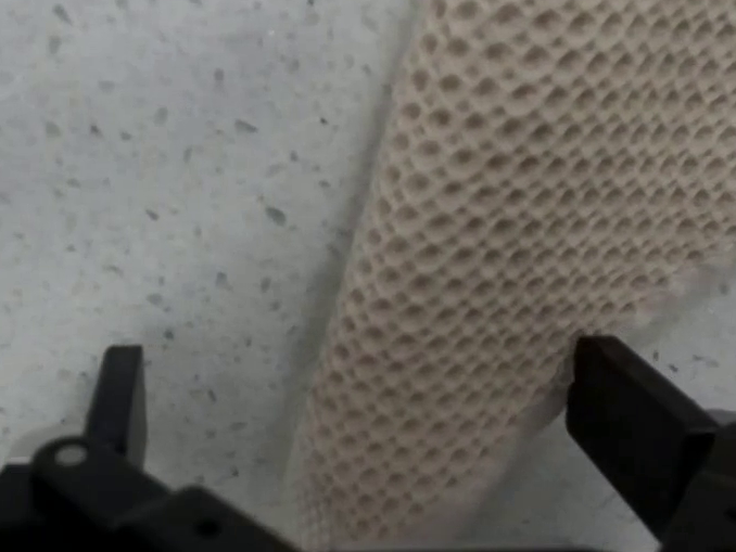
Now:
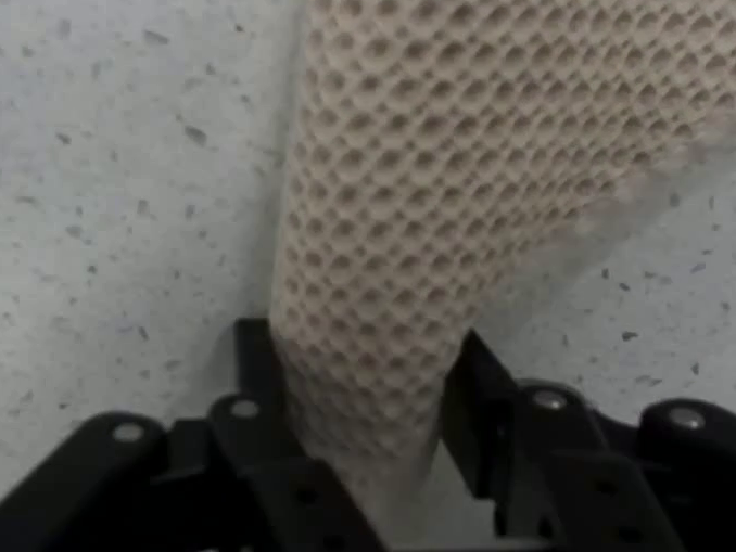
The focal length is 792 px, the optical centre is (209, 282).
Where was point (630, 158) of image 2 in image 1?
[684, 251]
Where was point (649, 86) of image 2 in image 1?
[702, 191]
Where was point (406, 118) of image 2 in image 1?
[481, 213]
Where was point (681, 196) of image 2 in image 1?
[730, 287]
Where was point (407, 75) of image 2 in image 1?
[484, 174]
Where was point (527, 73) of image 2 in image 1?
[594, 174]
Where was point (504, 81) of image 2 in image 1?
[573, 182]
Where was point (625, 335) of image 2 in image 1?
hidden
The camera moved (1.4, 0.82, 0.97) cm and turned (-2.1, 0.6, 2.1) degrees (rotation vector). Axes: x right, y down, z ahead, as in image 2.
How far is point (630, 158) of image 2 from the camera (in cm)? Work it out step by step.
In image 1: (684, 251)
Lens distortion: small
Corrected for the turn = (684, 251) rotated by (2.1, -0.6, -2.1) degrees = (672, 205)
Parallax in y = 205 − 158 = 47 px
Pixels from centre = 205 − 282 = -77 px
Depth = (focal length × move down − pixels from centre × move ahead) / parallax = (792 × 0.82 − (-77) × 0.97) / 47 = (649.44 − (-74.69)) / 47 = 724.13 / 47 = 15.4 cm
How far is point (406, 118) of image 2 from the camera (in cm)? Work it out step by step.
In image 1: (481, 213)
Lens distortion: small
Corrected for the turn = (481, 213) rotated by (2.1, -0.6, -2.1) degrees = (470, 174)
Parallax in x = 470 − 406 = 64 px
Pixels from centre = 470 − 209 = 261 px
Depth = (focal length × move right − pixels from centre × move ahead) / parallax = (792 × 1.4 − 261 × 0.97) / 64 = (1108.8 − 253.17) / 64 = 855.63 / 64 = 13.4 cm
